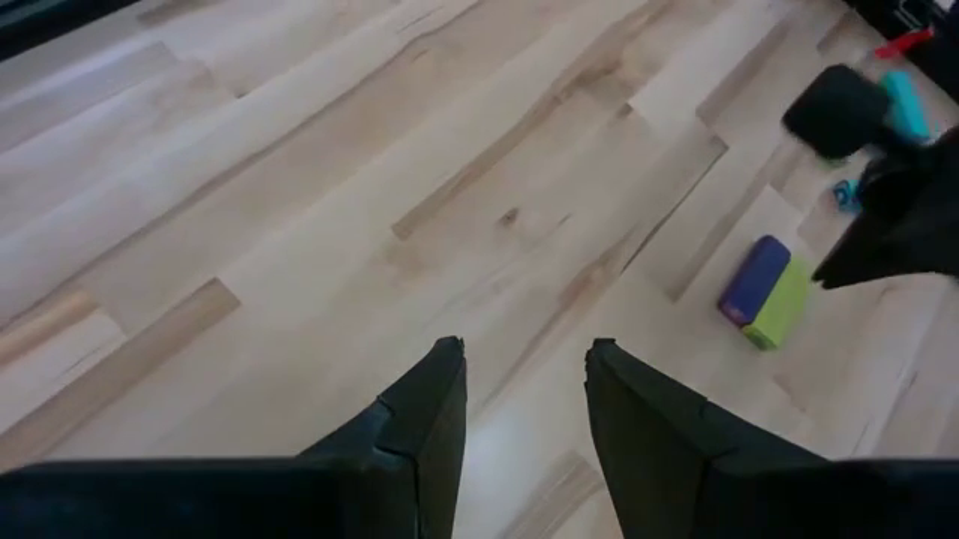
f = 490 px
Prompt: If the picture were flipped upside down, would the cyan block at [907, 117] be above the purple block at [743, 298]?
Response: no

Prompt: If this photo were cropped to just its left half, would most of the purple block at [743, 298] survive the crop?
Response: no

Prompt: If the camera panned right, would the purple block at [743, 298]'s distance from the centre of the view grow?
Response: no

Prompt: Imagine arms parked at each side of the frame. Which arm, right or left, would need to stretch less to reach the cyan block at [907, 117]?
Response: right

